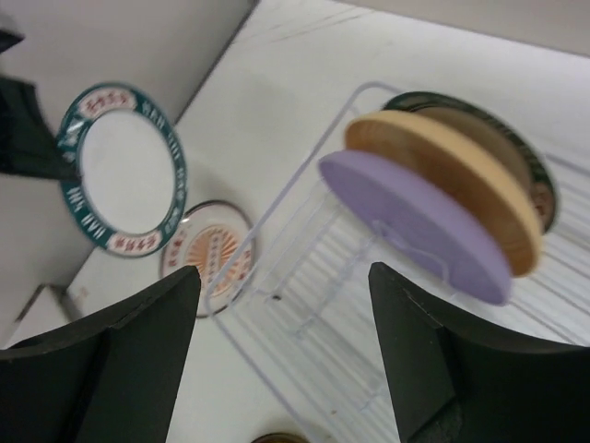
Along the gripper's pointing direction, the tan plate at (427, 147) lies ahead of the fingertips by 12 centimeters.
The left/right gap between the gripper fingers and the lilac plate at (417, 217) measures 9 centimeters right.
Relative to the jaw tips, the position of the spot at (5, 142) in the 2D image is higher.
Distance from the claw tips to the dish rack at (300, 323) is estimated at 33 centimeters.
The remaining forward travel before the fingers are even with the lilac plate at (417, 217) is 8 centimeters.
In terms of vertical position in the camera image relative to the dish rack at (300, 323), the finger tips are further up.
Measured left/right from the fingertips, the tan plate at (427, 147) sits 10 centimeters right.
